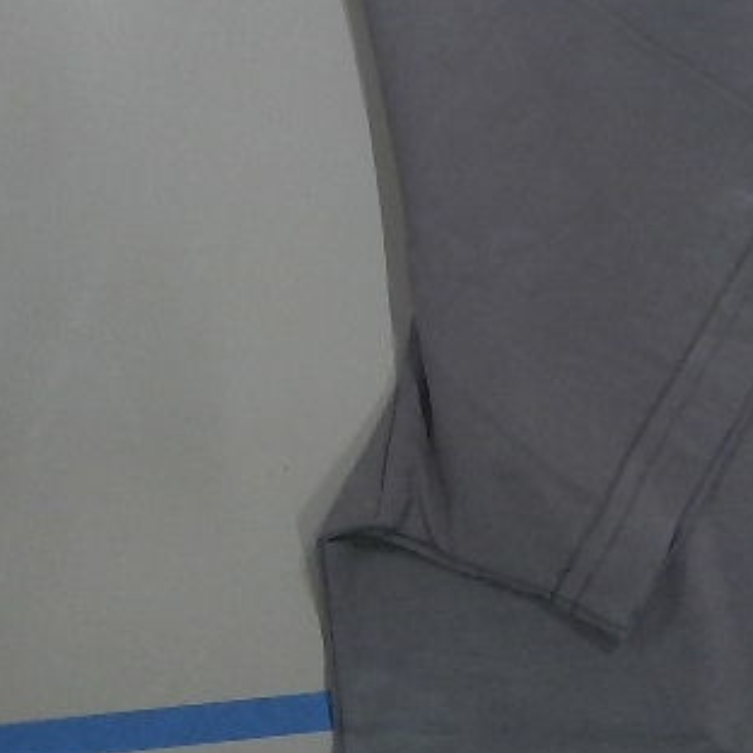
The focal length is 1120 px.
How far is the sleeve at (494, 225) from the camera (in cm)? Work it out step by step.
Physical span ≈ 19.3 cm
Edges: (332, 537), (606, 12)
Span in pixels = √((606 - 332)² + (537 - 12)²) = 592 px
Distance from the camera = focal length × physical span / span in pixels = 1120 × 19.3 / 592 = 36.5 cm
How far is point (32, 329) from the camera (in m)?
0.324
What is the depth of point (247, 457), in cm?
31.9
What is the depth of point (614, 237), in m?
0.353
